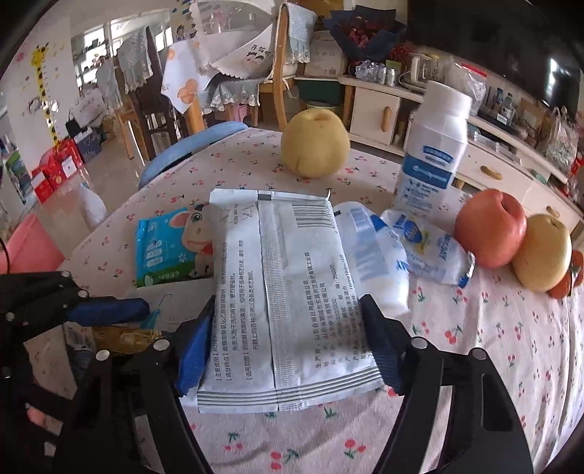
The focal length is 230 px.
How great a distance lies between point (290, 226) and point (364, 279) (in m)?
0.056

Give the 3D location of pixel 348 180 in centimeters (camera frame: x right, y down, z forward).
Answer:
(6.4, -7.2, 25.1)

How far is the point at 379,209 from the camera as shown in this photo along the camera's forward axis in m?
0.217

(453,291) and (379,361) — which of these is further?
(453,291)

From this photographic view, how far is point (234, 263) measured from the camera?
114 millimetres

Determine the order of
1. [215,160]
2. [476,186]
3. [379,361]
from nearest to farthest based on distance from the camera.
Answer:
[379,361], [215,160], [476,186]

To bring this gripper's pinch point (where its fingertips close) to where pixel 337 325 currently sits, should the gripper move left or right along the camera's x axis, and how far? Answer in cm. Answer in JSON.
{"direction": "right", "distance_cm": 2.0}

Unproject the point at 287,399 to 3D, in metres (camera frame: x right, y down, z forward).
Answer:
(-0.003, 0.072, 0.083)

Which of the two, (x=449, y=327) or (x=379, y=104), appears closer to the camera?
(x=449, y=327)

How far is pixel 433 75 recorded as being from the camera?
74.6cm

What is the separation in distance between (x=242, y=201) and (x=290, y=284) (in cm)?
6.8

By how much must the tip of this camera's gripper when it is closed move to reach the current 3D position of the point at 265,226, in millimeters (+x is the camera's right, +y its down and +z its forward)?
(-18, -45, 3)

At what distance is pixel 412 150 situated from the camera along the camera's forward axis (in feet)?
0.507

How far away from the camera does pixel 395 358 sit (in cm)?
6.7

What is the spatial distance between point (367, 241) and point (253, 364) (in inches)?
4.16

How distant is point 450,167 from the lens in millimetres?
143

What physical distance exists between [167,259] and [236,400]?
121mm

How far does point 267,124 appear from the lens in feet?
5.150

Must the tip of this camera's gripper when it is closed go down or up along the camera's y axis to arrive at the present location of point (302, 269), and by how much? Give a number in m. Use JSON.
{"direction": "up", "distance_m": 0.022}

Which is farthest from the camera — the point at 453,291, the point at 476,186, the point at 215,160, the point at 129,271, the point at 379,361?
the point at 476,186

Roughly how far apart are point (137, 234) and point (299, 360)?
7.12 inches

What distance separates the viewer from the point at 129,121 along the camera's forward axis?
135.7 cm

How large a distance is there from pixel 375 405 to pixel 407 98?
1.209m

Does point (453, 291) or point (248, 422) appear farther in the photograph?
point (453, 291)

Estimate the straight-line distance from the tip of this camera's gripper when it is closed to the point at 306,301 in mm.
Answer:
25

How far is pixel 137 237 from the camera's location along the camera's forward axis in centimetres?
17.3

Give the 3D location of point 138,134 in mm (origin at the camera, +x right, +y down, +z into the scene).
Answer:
(-1450, -1001, 1551)
